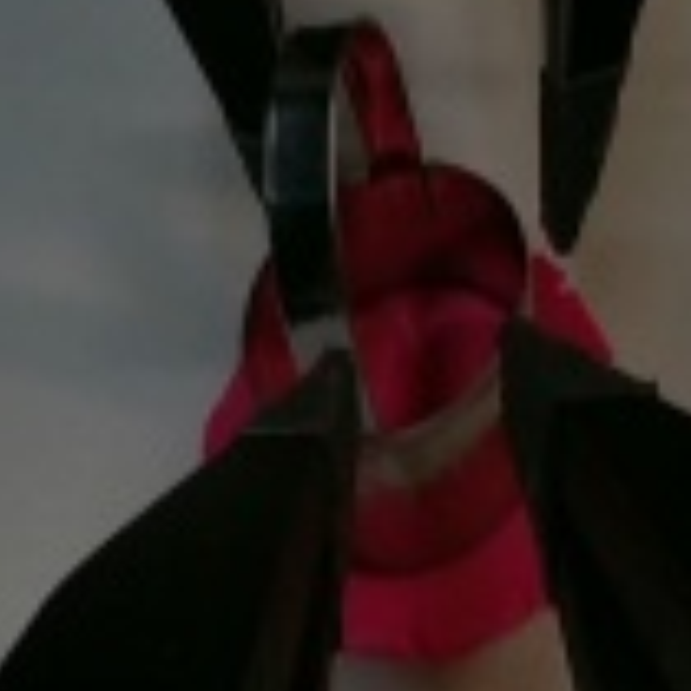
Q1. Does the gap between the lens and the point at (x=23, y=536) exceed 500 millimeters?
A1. No.

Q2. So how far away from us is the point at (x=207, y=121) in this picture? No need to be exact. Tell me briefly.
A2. I'd say 251 millimeters.

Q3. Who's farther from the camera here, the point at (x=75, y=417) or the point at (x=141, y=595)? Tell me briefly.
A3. The point at (x=75, y=417) is deeper.

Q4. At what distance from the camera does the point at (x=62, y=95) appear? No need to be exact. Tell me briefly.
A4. About 253 millimeters from the camera.

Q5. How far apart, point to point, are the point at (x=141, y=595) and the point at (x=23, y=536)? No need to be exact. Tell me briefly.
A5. 138 millimeters

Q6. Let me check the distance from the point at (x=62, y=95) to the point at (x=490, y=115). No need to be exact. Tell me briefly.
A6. Roughly 105 millimeters.

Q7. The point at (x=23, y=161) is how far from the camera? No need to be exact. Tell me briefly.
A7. Its depth is about 246 millimeters.

